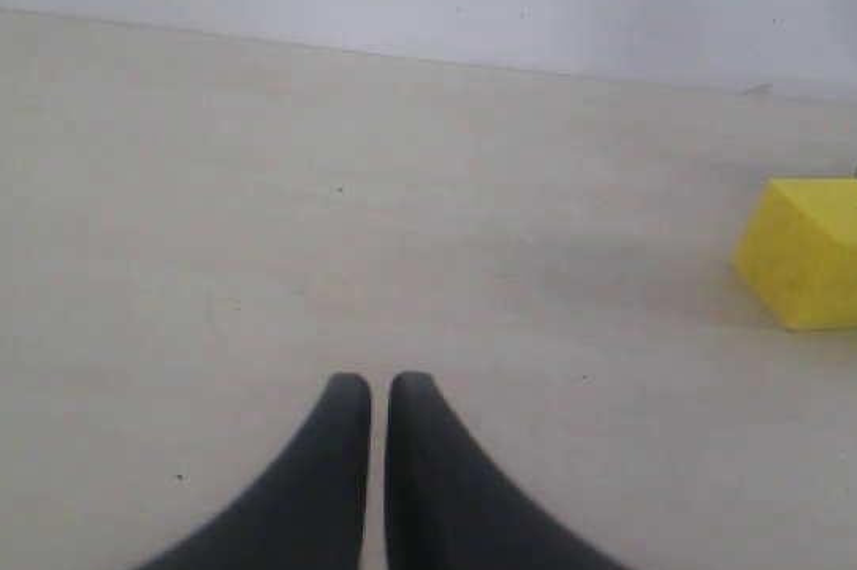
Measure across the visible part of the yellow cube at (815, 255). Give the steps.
Physical size ≈ 8.4 cm
Edge pixels: (815, 179), (815, 328)
Apparent size = 328 - 179 = 149 px
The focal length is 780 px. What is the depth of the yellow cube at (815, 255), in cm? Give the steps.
Depth = focal length × physical size / apparent size = 780 × 8.4 / 149 = 44.0 cm
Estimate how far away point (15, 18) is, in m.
0.649
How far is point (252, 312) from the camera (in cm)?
38.8
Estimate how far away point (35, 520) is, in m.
0.285
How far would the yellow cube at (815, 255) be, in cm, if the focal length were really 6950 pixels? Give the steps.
Depth = focal length × physical size / apparent size = 6950 × 8.4 / 149 = 391.8 cm
